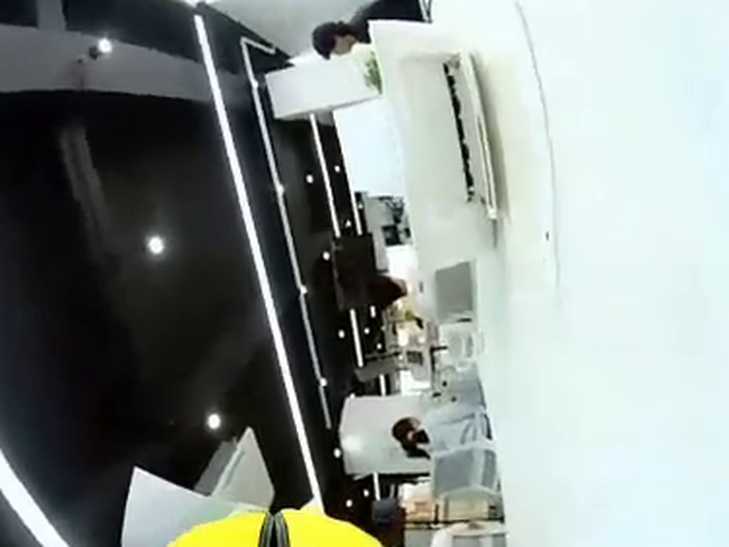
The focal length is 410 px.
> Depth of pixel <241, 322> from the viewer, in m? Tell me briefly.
3.93 metres from the camera.
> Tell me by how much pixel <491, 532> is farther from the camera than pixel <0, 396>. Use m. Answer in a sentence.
That's about 0.66 metres.
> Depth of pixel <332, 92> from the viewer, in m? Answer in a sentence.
That's 5.25 metres.
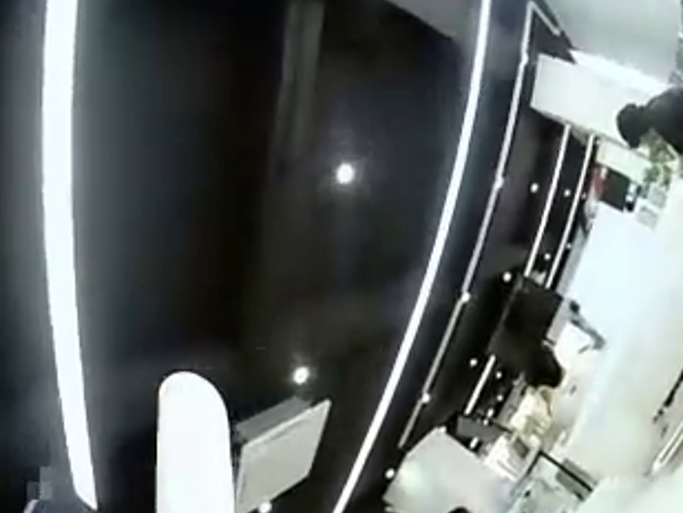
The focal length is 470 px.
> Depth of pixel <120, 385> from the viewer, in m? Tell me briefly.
2.36 metres from the camera.
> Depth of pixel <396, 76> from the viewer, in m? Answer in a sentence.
That's 3.31 metres.
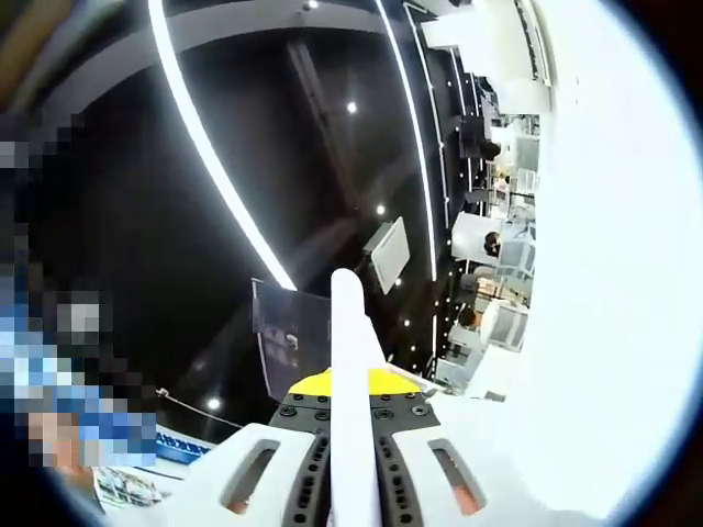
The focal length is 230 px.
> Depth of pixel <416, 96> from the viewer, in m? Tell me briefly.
3.41 metres from the camera.
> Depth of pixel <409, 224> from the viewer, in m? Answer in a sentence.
That's 4.18 metres.
